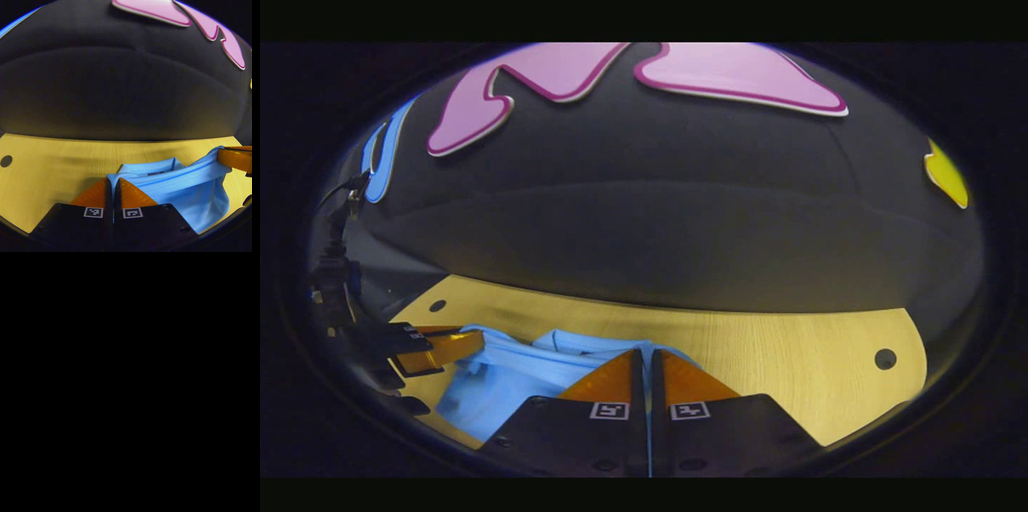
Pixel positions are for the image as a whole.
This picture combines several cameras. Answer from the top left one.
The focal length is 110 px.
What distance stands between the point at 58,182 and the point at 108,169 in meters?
0.110

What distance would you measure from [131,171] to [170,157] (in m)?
0.115

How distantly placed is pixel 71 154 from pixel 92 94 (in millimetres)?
170

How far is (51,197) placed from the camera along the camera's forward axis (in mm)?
134

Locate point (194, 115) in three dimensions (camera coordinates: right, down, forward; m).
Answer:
(0.158, -0.029, 0.227)

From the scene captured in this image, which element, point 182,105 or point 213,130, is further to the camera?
point 213,130

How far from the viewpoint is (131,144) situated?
0.972 feet

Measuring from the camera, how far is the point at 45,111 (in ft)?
0.593

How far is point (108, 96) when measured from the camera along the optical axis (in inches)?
6.86

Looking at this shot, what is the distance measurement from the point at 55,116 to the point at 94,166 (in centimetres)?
14.4

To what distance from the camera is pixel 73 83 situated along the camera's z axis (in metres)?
0.144

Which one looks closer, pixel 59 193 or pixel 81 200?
pixel 81 200

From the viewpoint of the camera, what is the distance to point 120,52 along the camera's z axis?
0.378 ft

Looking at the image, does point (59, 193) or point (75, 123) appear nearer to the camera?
point (59, 193)

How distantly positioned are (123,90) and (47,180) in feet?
0.801

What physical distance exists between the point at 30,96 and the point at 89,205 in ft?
0.690

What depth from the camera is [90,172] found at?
0.678ft

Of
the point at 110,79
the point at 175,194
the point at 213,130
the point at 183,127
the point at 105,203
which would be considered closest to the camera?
the point at 105,203

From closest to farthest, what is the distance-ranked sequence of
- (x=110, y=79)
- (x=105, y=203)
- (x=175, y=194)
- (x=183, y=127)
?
(x=105, y=203), (x=110, y=79), (x=175, y=194), (x=183, y=127)

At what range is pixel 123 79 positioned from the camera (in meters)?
0.151

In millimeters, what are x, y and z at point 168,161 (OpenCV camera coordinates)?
(106, 98, 255)

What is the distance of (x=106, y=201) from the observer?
82mm

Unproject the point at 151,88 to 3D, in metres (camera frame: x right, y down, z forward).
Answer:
(0.042, -0.067, 0.167)
